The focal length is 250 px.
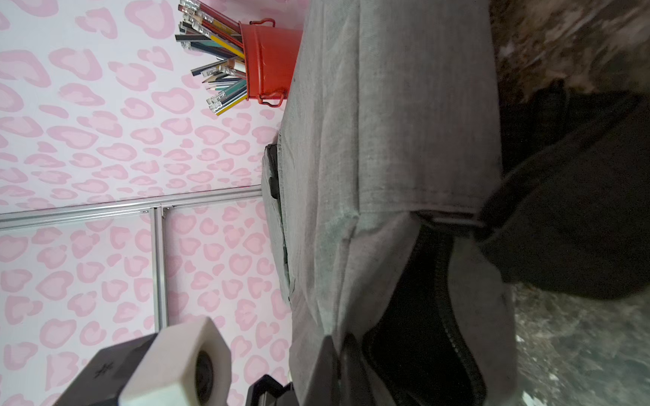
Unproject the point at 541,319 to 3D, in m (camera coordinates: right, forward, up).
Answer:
(0.126, 0.140, -0.063)

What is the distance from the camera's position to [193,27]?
298 mm

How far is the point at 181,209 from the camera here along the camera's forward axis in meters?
0.86

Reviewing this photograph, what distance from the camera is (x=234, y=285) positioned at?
0.82 meters

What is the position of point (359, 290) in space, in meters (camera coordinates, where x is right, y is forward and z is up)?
(0.012, 0.088, -0.029)

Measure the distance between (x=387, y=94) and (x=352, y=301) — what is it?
0.229 feet

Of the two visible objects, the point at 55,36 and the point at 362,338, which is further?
the point at 55,36

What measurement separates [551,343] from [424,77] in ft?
0.51

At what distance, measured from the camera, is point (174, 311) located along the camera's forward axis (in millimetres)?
760

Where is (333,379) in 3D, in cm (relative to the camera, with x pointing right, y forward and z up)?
(0.2, 7.1, -4.7)

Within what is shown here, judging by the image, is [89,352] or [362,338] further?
[89,352]

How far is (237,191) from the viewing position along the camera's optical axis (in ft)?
2.95

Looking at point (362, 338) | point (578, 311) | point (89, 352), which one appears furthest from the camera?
point (89, 352)

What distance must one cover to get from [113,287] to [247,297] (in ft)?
1.22

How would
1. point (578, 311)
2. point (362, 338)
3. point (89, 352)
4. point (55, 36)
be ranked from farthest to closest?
point (89, 352)
point (55, 36)
point (578, 311)
point (362, 338)

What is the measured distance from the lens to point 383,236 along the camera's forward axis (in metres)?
0.09

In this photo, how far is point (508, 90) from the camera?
5.57 inches

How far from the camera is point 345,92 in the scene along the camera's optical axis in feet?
0.34

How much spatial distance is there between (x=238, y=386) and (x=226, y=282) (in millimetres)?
279

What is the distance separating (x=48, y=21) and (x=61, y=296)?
667 mm

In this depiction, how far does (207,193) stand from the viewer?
870 mm

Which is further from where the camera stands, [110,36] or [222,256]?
[222,256]

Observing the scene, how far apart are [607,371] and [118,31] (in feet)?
2.03
